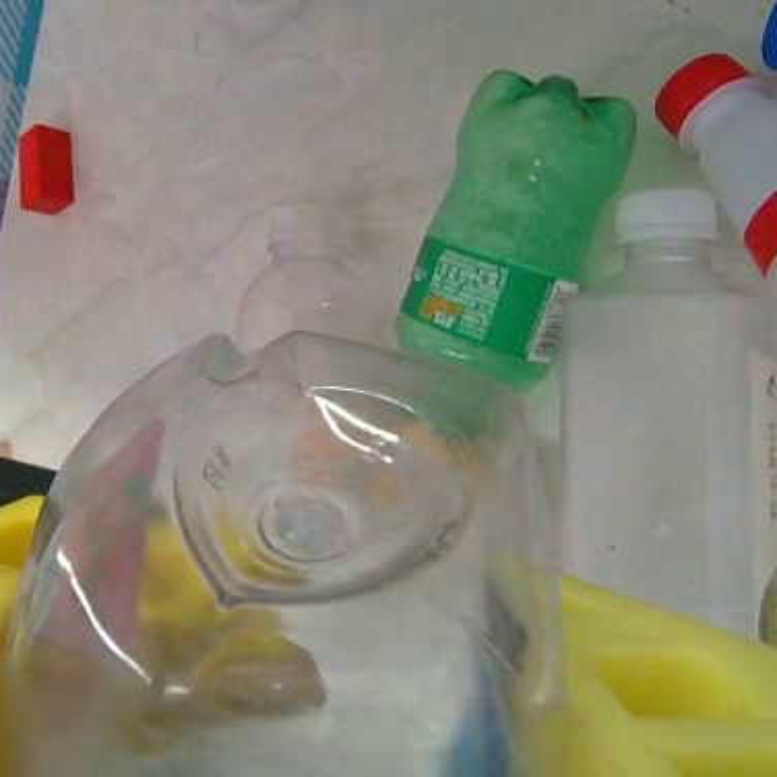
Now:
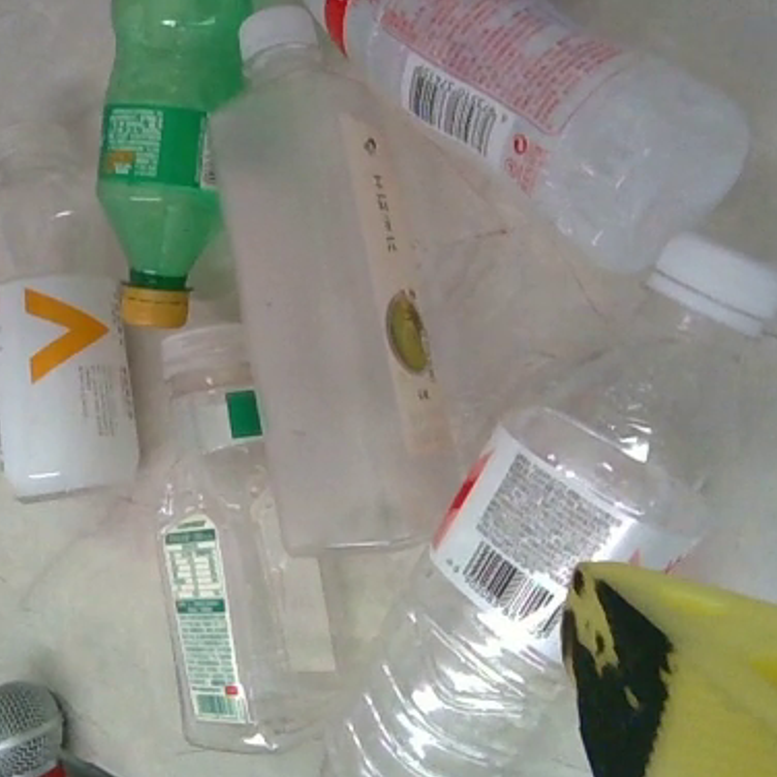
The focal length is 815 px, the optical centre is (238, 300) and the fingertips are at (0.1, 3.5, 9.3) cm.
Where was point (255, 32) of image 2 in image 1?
[647, 212]
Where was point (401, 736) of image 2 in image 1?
out of view
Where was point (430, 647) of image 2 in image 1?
out of view
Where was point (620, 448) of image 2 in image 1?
out of view
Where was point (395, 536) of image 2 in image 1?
out of view
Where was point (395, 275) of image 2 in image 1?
[772, 549]
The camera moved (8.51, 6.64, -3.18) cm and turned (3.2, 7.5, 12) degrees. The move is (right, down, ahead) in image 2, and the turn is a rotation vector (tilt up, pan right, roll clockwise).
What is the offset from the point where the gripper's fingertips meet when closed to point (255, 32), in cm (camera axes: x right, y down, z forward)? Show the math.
Match in image 1: (647, 212)
Lens distortion: small
Without the rotation = (647, 212) rotated by (-3.2, -7.5, -12) degrees = (499, 194)
Shift in x = 499 - 255 = 244 px
Pixels from centre = 499 - 238 = 261 px
Depth = (focal length · move right - pixels from centre · move ahead) / shift = (815 · 8.51 - 261 · (-3.18)) / 244 = (6935.65 - (-829.98)) / 244 = 7765.63 / 244 = 31.8 cm
Right of the camera = (x - centre x) · depth / focal length = (255 - 238) · 31.8 / 815 = 0.7 cm
Down from the camera = (y - centre y) · depth / focal length = (32 - 300) · 31.8 / 815 = -10.5 cm
From the fingertips = (right, down, depth) - fingertips = (0.7, -10.5, 31.8) - (0.1, 3.5, 9.3) = (0.6, -14.0, 22.5) cm
If I closed now, would that point be between the fingertips? no
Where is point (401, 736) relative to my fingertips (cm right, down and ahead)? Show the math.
Match in image 1: out of view, so can't triangulate
Depth by eye ≈ 25.1 cm
Right of the camera ≈ 5.1 cm
Down from the camera ≈ 13.6 cm
From the fingertips = (right, down, depth) - fingertips = (5.1, 13.6, 25.1) - (0.1, 3.5, 9.3) = (5.0, 10.1, 15.8) cm
If I closed now, would that point be between the fingertips? no
